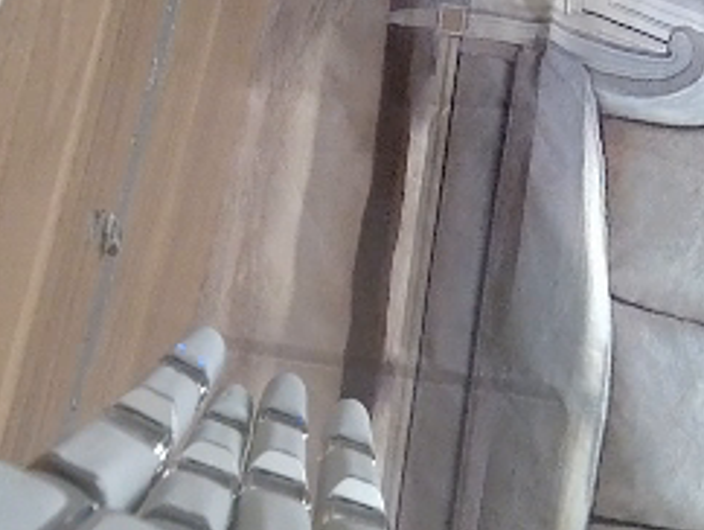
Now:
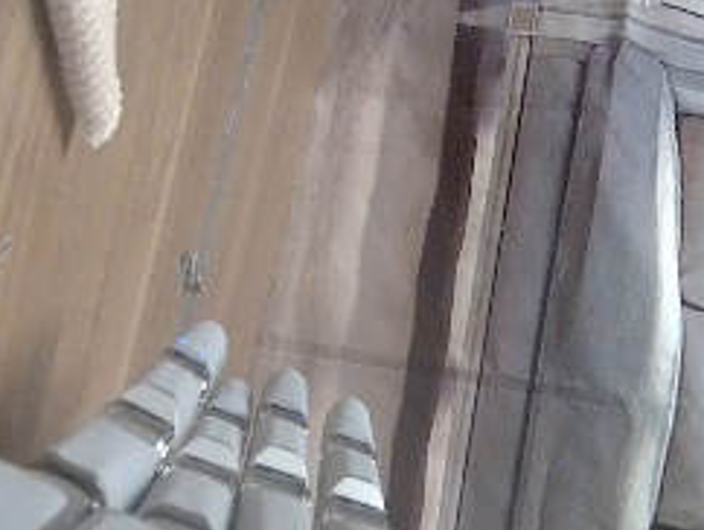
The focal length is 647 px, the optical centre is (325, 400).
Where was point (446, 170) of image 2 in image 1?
[380, 165]
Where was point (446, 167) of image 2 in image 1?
[380, 162]
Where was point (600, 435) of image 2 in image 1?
[537, 428]
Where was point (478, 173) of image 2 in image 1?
[412, 168]
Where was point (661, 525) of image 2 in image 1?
[599, 517]
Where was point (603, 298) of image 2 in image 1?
[536, 291]
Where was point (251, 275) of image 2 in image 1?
[180, 261]
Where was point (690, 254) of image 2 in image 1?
[617, 251]
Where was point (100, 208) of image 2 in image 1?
out of view
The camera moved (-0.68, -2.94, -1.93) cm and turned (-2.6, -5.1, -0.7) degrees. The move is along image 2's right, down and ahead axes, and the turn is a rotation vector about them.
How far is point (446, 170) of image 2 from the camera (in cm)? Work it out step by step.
Same point in image 1: (380, 165)
Lens distortion: small, but non-square pixels can throw off triangulation
Depth by eye ≈ 60.9 cm
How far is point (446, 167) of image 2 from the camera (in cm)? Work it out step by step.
Same point in image 1: (380, 162)
Lens distortion: small, but non-square pixels can throw off triangulation
Depth by eye ≈ 60.9 cm
